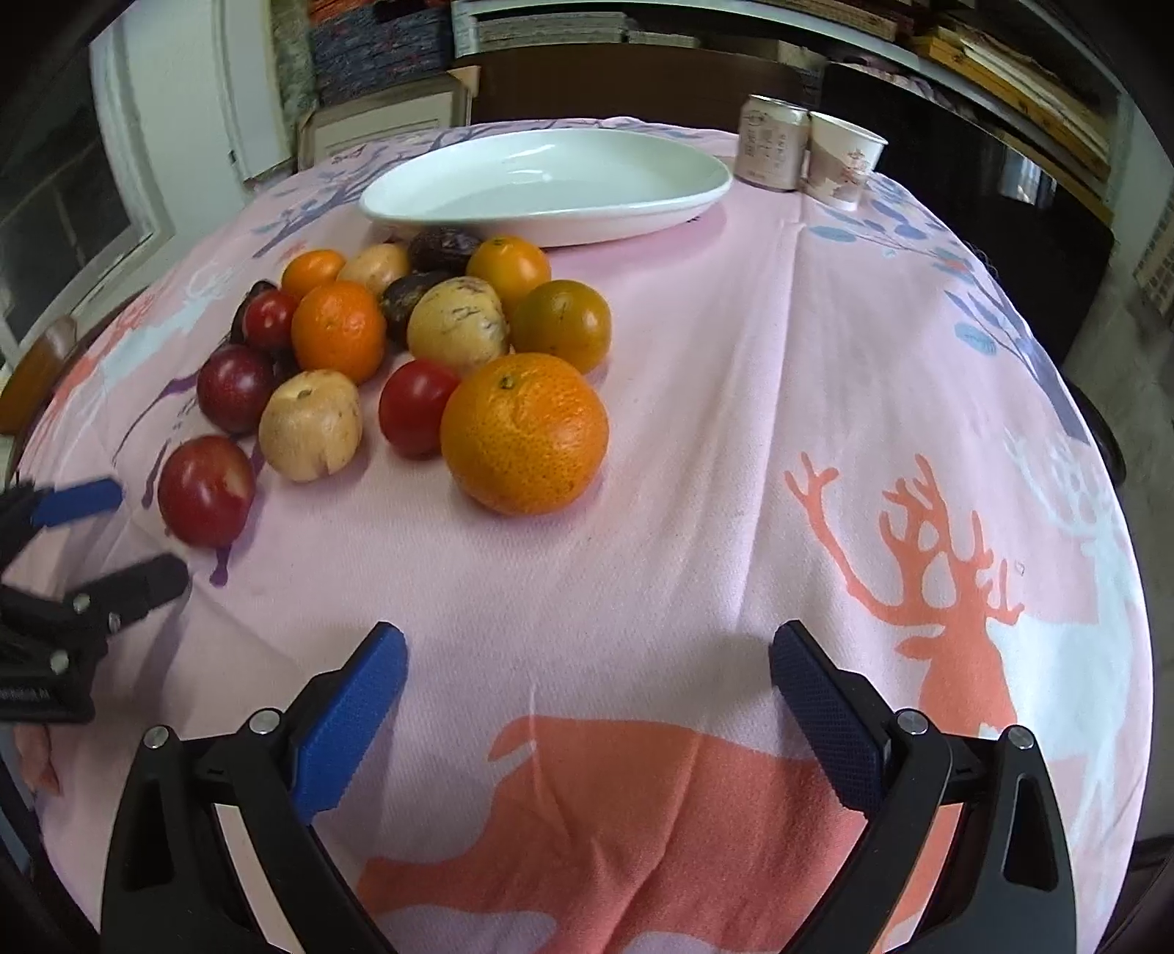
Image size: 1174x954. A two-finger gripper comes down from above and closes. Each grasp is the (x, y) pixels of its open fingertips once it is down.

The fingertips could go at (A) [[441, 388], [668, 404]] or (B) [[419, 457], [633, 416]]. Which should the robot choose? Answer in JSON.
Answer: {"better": "B", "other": "slips"}

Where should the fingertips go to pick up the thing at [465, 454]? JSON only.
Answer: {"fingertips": [[419, 488], [641, 439]]}

